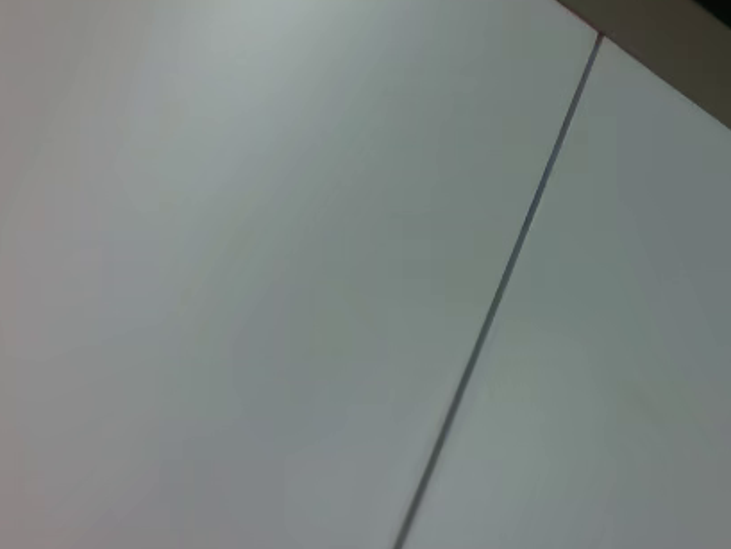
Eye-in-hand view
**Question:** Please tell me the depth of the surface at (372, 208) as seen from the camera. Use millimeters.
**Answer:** 604

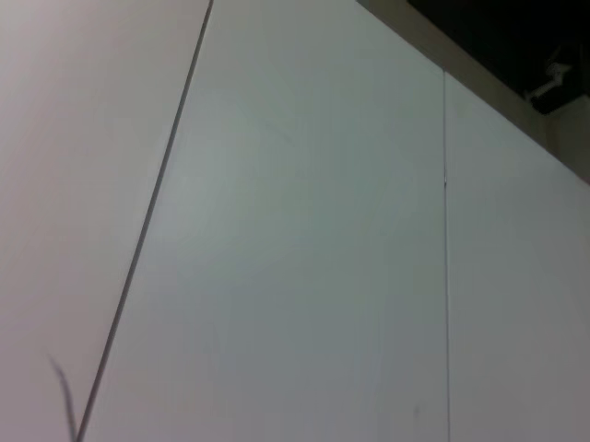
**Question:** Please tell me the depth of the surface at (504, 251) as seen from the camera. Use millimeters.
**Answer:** 802

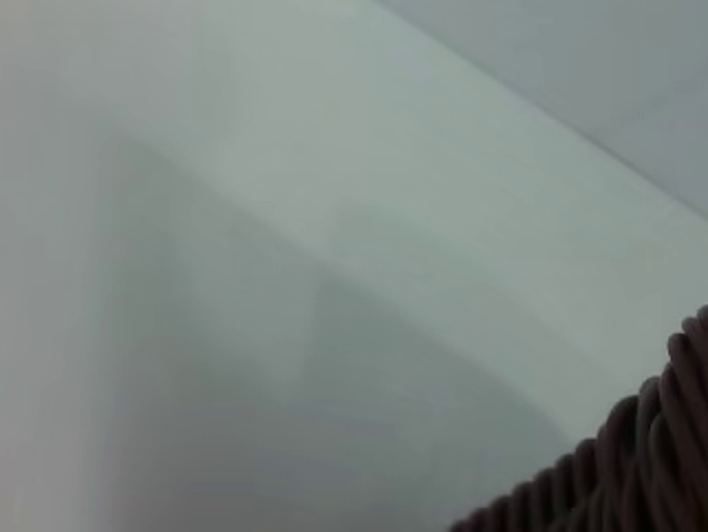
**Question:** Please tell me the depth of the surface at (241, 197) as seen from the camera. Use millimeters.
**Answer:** 408

